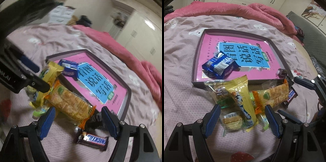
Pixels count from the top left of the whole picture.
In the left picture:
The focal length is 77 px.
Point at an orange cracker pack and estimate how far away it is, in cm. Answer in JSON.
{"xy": [70, 103], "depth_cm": 13.4}
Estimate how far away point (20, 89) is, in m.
0.06
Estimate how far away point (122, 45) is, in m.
1.95
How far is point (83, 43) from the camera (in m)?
0.46
